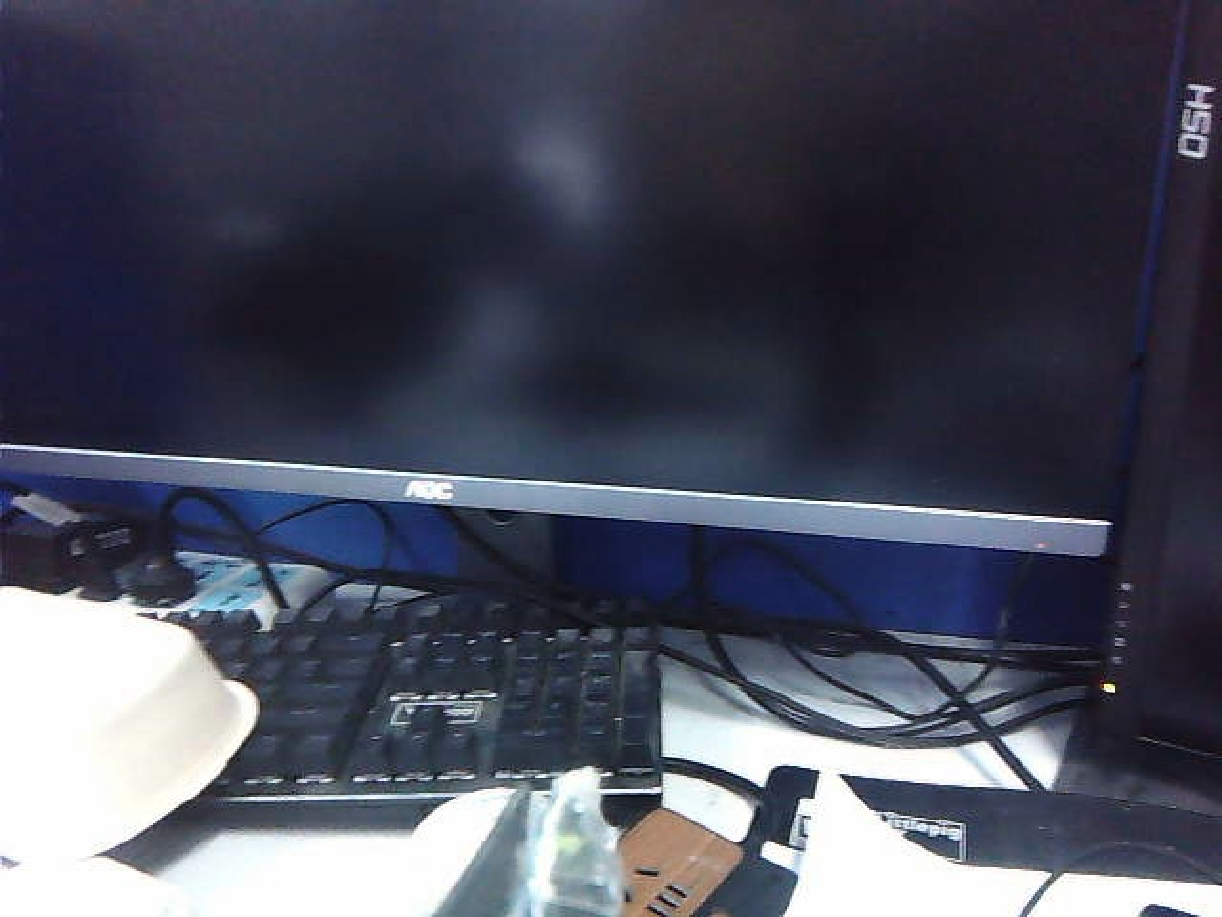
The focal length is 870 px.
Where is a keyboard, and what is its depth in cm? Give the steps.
Pixel: (401, 707)
Endpoints: (261, 710), (658, 706)
Size in the image = √((658 − 261)² + (710 − 706)²) = 397 px
Actual size ≈ 19.2 cm
Distance = focal length × actual size ÷ size in the image = 870 × 19.2 ÷ 397 = 42.1 cm
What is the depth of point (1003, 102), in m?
0.331
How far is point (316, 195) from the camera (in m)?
0.404
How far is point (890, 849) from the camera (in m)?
0.359
